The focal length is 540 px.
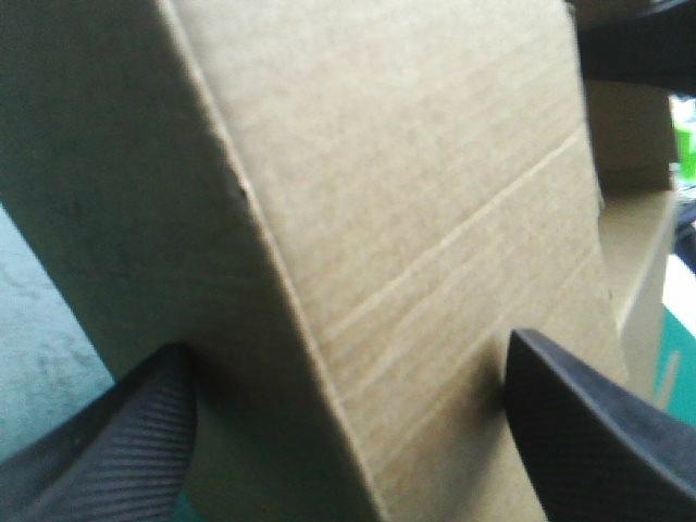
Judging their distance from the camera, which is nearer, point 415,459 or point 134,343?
point 415,459

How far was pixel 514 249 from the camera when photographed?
0.443 feet

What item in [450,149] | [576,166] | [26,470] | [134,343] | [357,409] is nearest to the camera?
[26,470]

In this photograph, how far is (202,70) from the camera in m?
0.08

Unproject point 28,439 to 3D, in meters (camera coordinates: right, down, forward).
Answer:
(-0.174, 0.114, 0.299)

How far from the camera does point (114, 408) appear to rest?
8.8 cm

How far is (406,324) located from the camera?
10.3cm

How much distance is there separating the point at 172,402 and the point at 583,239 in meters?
0.13

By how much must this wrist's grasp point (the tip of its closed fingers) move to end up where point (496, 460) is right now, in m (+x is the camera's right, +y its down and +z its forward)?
(0.034, 0.021, 0.005)

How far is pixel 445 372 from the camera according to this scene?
0.366ft

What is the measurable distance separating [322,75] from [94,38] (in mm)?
38

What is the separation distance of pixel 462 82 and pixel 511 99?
22 mm

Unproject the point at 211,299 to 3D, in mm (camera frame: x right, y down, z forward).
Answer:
(-25, 12, 100)

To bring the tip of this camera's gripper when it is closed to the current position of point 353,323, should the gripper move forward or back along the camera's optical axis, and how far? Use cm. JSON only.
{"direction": "back", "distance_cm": 2.7}

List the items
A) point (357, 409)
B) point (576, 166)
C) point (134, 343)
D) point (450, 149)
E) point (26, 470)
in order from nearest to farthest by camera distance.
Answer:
point (26, 470) → point (357, 409) → point (450, 149) → point (134, 343) → point (576, 166)

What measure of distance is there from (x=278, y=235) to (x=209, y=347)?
0.04 meters

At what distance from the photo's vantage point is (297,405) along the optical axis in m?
0.10

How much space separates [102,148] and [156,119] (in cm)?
2.4

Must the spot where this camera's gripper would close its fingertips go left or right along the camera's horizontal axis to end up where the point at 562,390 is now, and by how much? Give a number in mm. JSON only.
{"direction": "right", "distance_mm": 35}

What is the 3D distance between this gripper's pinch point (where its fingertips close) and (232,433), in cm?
3.1

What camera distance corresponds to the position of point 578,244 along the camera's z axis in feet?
0.54

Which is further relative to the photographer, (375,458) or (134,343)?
(134,343)

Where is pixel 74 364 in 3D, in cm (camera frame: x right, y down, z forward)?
(-16.6, 8.1, 33.4)

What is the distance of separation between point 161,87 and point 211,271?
32 millimetres

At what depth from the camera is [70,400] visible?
320mm

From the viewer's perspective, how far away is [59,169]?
4.85 inches

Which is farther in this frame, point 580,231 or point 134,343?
point 580,231
